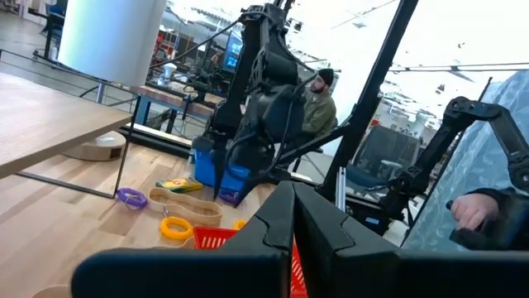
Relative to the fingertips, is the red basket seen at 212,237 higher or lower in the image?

lower

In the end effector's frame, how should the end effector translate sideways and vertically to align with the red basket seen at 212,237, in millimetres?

83 mm left and 174 mm down

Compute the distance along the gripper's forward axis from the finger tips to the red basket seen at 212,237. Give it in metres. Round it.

0.20 m

